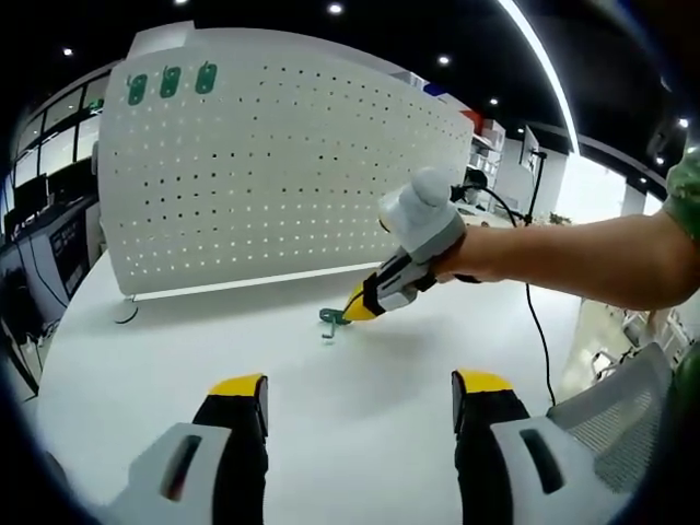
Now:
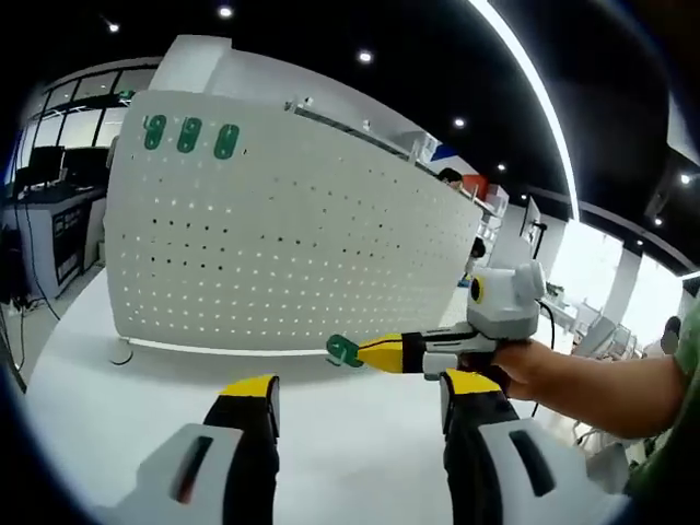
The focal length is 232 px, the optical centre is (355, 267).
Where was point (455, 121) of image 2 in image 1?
[439, 59]
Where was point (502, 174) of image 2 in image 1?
[495, 108]
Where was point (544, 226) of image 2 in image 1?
[543, 155]
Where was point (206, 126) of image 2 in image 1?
[185, 70]
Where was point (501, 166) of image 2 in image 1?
[493, 101]
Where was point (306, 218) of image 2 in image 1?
[293, 132]
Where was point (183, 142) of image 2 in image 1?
[165, 89]
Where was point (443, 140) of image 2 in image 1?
[430, 79]
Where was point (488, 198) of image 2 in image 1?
[484, 132]
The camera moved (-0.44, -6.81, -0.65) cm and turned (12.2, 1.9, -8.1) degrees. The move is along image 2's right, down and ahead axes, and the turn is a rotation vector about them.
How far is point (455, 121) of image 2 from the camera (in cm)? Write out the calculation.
In image 1: (439, 59)
Lens distortion: too large to triangulate
Depth by eye ≈ 279.4 cm
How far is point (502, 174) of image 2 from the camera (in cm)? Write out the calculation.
In image 1: (495, 108)
Lens distortion: too large to triangulate
Depth by eye ≈ 374.3 cm
